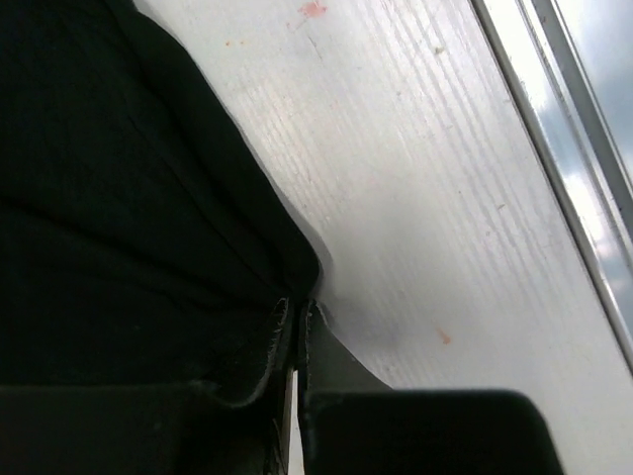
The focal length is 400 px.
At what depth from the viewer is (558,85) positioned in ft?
0.414

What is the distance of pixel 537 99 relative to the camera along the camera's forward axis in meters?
0.129

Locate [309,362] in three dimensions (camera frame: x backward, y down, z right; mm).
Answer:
(-88, 28, -1)

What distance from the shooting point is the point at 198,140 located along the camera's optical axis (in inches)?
6.00

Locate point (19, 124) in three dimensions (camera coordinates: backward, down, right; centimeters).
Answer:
(-16.3, -4.6, -12.2)

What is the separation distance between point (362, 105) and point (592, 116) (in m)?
0.076

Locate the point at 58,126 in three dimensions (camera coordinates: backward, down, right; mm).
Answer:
(-160, -45, -105)

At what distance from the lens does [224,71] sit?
0.151 meters

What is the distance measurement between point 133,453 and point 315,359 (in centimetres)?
6.2

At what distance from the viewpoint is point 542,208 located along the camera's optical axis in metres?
0.136

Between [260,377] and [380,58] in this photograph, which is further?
[380,58]

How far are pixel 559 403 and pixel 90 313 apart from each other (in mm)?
197

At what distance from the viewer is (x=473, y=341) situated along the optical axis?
0.148 m

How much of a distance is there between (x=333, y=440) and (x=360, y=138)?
12.6 cm

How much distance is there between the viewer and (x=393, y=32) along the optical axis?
13.6 cm

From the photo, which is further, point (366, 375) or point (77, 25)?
point (77, 25)

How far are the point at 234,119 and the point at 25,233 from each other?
10.7 centimetres

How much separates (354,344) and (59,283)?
0.439 ft

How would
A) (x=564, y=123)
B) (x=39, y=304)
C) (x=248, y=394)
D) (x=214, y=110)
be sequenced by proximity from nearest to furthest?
1. (x=248, y=394)
2. (x=564, y=123)
3. (x=214, y=110)
4. (x=39, y=304)

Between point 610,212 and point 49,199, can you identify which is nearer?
point 610,212

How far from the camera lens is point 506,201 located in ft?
0.452

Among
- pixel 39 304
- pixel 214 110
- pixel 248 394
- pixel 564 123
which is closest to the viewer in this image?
pixel 248 394

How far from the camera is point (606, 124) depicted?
0.125 metres
